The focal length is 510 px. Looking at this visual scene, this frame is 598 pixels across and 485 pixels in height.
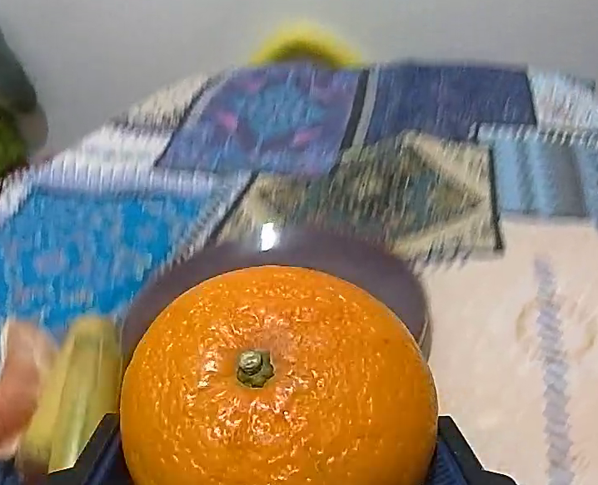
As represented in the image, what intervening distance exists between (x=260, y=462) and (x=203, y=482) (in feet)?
0.035

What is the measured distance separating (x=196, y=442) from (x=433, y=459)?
1.99 inches

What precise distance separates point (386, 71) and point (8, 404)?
0.593 meters

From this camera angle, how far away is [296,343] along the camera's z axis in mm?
92

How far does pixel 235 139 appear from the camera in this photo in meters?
0.573

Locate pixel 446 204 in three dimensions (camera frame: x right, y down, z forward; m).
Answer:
(0.130, -0.035, 0.441)

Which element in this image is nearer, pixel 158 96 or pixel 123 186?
pixel 123 186

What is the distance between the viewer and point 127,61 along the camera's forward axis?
4.681ft

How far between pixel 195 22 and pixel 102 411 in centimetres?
132.5

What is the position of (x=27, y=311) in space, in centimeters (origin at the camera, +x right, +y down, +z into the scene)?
(-21.7, 5.1, 36.9)

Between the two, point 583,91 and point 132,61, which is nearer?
point 583,91

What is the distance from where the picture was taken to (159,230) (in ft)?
1.491

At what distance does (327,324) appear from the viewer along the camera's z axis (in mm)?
96

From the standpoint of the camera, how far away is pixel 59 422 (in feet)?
0.765

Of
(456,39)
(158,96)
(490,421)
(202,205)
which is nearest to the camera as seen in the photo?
(490,421)

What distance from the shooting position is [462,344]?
11.54 inches

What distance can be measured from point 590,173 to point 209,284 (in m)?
0.457

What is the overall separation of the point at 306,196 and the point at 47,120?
1.434 meters

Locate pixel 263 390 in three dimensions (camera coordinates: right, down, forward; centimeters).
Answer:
(-0.6, 2.6, 8.7)

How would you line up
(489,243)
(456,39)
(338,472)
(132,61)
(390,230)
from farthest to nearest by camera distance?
(132,61) > (456,39) > (390,230) > (489,243) > (338,472)

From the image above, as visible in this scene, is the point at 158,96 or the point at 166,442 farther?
the point at 158,96

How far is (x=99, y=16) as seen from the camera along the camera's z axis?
1.351 metres

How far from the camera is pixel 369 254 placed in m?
0.349
